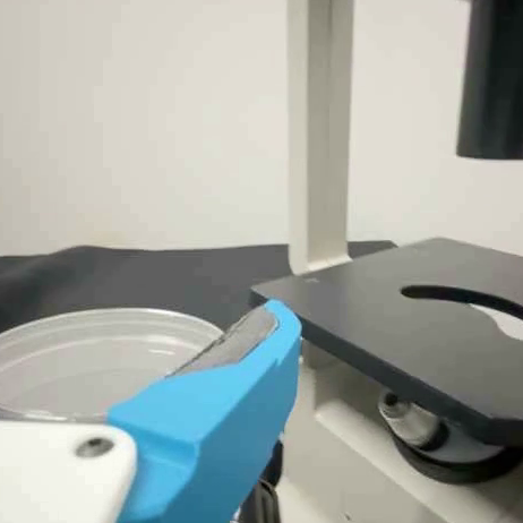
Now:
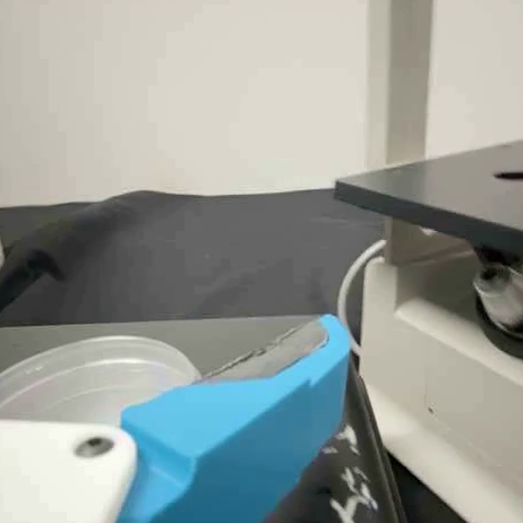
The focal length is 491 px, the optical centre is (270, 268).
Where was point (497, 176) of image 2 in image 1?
[404, 291]
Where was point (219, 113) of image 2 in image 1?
[163, 168]
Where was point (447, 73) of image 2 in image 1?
[381, 139]
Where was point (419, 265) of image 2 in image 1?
[338, 365]
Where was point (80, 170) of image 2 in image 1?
[17, 219]
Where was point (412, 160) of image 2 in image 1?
[330, 260]
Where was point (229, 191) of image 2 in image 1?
[172, 243]
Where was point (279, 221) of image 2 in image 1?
[220, 279]
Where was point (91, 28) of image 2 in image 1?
[32, 81]
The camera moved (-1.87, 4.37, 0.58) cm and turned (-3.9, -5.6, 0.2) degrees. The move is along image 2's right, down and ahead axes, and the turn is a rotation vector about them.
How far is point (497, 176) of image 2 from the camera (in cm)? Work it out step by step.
In image 1: (404, 291)
Lens distortion: small
Corrected for the turn = (404, 291) rotated by (3.9, 5.6, -0.2) degrees = (457, 257)
Shift in y = 257 - 176 = 81 px
Pixels from centre = 257 - 268 = -11 px
Depth = (focal length * move down - pixels from centre * move ahead) / shift = (491 * 4.37 - (-11) * 0.58) / 81 = (2145.67 - (-6.38)) / 81 = 2152.05 / 81 = 26.6 cm
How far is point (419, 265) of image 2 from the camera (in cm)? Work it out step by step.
In image 1: (338, 365)
Lens distortion: small
Corrected for the turn = (338, 365) rotated by (3.9, 5.6, -0.2) degrees = (387, 332)
Shift in y = 332 - 265 = 67 px
Pixels from centre = 332 - 268 = 64 px
Depth = (focal length * move down - pixels from centre * move ahead) / shift = (491 * 4.37 - 64 * 0.58) / 67 = (2145.67 - 37.12) / 67 = 2108.55 / 67 = 31.5 cm
